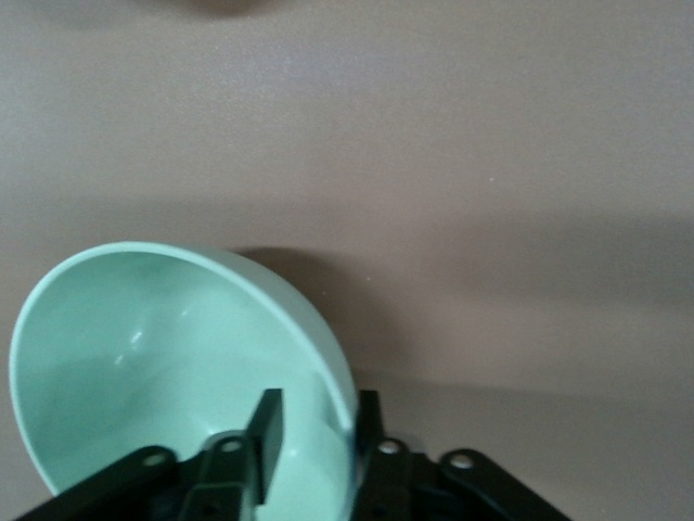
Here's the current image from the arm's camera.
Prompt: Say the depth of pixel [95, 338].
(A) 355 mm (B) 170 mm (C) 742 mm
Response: (B)

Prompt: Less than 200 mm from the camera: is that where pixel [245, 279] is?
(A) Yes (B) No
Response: (A)

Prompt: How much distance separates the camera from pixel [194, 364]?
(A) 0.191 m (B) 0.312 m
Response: (A)

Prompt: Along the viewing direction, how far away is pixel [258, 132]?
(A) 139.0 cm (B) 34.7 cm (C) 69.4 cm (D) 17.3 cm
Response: (D)

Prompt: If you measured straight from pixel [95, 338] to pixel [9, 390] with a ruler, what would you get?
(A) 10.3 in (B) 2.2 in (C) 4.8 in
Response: (C)

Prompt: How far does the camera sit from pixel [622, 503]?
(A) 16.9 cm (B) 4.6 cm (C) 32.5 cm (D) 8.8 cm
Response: (A)

